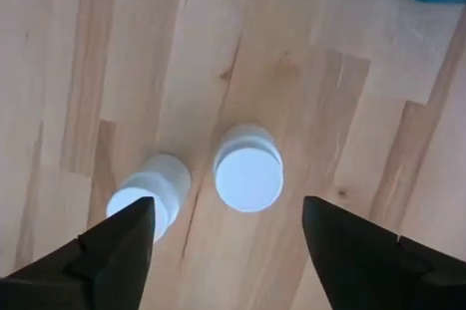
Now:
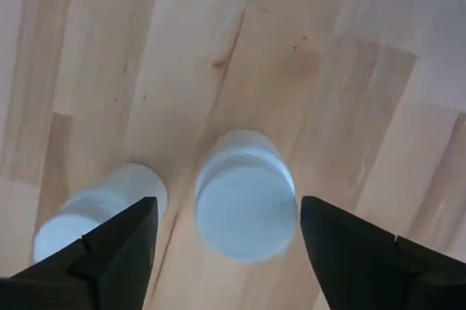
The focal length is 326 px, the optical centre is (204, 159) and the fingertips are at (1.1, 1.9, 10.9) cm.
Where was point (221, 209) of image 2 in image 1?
[233, 179]
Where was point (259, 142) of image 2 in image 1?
[258, 132]
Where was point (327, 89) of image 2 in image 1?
[306, 89]
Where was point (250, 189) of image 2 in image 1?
[252, 165]
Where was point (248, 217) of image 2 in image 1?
[252, 184]
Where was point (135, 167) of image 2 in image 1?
[164, 157]
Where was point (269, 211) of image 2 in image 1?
[266, 181]
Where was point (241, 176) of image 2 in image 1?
[244, 156]
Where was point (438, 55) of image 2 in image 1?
[387, 59]
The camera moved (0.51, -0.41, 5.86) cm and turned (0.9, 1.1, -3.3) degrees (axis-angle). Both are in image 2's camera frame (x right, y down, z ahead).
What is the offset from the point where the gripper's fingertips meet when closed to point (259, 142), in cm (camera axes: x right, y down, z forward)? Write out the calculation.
Match in image 1: (258, 132)
Lens distortion: small
Without the rotation = (258, 132) rotated by (-0.9, -1.1, 3.3) degrees = (253, 140)
Shift in x = 253 - 259 = -6 px, too small to triangulate
Estimated depth ≈ 14.8 cm
Right of the camera = (x - centre x) · depth / focal length = (259 - 204) · 14.8 / 326 = 2.5 cm
Down from the camera = (y - centre y) · depth / focal length = (142 - 159) · 14.8 / 326 = -0.8 cm
Offset = (right, down, depth) - fingertips = (2.5, -0.8, 14.8) - (1.1, 1.9, 10.9) = (1.4, -2.7, 3.9) cm
Between the fingers? no
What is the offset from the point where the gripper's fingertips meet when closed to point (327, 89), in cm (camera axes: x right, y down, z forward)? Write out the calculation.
Match in image 1: (306, 89)
Lens distortion: small
Without the rotation = (306, 89) rotated by (-0.9, -1.1, 3.3) degrees = (303, 100)
Shift in x = 303 - 327 = -24 px
Pixels from centre = 303 - 204 = 99 px
Depth = (focal length · move right - pixels from centre · move ahead) / shift = (326 · 0.51 - 99 · 5.86) / (-24) = (166.26 - 580.14) / (-24) = -413.88 / (-24) = 17.2 cm
Right of the camera = (x - centre x) · depth / focal length = (327 - 204) · 17.2 / 326 = 6.5 cm
Down from the camera = (y - centre y) · depth / focal length = (89 - 159) · 17.2 / 326 = -3.7 cm
Offset = (right, down, depth) - fingertips = (6.5, -3.7, 17.2) - (1.1, 1.9, 10.9) = (5.4, -5.6, 6.3) cm
Between the fingers? no
